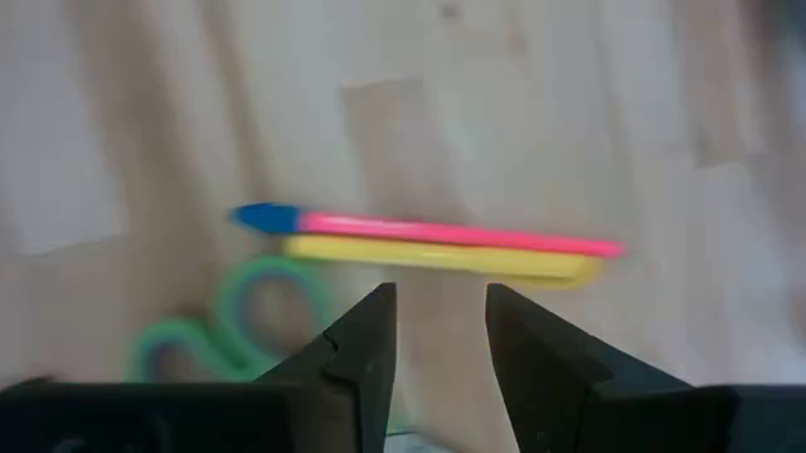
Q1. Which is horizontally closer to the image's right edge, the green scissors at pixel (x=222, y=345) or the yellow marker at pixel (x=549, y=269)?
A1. the yellow marker

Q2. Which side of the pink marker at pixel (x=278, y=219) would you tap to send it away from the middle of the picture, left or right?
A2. right

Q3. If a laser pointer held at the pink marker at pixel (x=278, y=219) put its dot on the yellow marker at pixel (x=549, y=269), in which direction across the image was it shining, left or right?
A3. right

